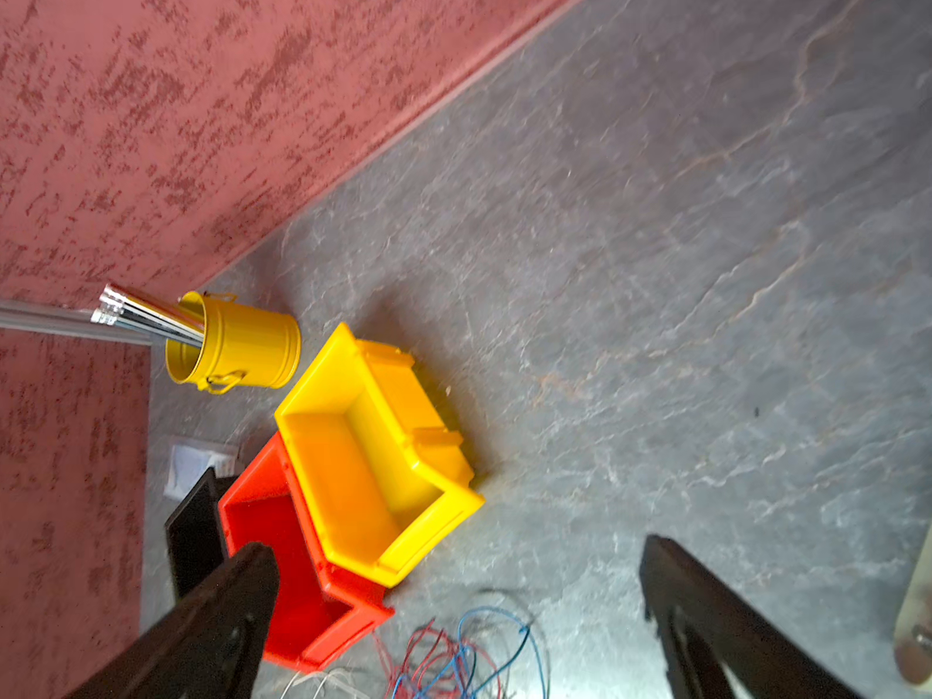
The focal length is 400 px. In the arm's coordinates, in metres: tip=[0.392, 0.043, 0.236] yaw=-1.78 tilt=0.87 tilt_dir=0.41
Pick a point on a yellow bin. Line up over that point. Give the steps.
Yellow bin: pixel (383, 472)
Spot straight below the gripper: (636, 478)
Error right in the picture ≈ -0.233 m
Error up in the picture ≈ -0.009 m
Picture right, in the arm's axes = (cos(yaw), sin(yaw)) = (cos(-1.78), sin(-1.78)) = (-0.208, -0.978)
Picture up, in the arm's axes = (-sin(yaw), cos(yaw)) = (0.978, -0.208)
Move = error right · picture right + error up · picture up = -0.233 · (-0.208, -0.978) + (-0.009) · (0.978, -0.208) = (0.040, 0.230) m
Target = tip + move = (0.392, 0.043) + (0.040, 0.230) = (0.432, 0.273) m
Length of the move = √(0.040² + 0.230²) = 0.233 m
Already lined up (within 0.02 m)? 0.233 ≥ 0.02, so no
